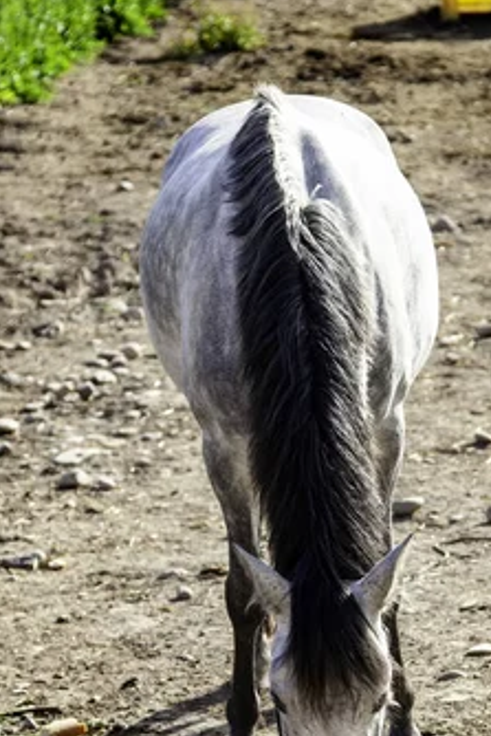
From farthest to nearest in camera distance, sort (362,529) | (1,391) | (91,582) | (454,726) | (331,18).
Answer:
(331,18) → (1,391) → (91,582) → (454,726) → (362,529)

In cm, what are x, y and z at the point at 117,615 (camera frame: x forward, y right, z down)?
(1509, -50, 96)

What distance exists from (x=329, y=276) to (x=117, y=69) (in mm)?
21258

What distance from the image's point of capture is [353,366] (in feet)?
34.4

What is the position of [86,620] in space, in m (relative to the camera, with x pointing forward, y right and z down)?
(15.08, -0.62, 0.98)

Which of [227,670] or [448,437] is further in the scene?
[448,437]

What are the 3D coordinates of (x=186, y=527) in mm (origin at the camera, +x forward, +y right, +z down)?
(16523, -253, 679)

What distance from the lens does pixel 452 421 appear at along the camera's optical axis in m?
18.3

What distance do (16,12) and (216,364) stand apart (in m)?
21.0

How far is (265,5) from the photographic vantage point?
35394 millimetres

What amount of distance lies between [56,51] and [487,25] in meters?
3.75

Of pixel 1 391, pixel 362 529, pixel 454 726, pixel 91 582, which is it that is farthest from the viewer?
pixel 1 391

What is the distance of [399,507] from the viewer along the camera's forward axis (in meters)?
16.4

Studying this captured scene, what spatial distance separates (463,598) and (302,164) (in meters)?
3.53

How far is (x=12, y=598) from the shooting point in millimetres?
15556

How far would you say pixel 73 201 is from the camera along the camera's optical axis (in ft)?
82.3

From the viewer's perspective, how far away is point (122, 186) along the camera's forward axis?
83.8 ft

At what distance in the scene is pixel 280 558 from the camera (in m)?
9.99

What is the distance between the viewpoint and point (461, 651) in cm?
1405

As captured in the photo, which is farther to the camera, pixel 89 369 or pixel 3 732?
pixel 89 369

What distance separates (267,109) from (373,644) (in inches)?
112

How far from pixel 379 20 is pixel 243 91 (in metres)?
4.50

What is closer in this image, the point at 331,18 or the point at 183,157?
the point at 183,157
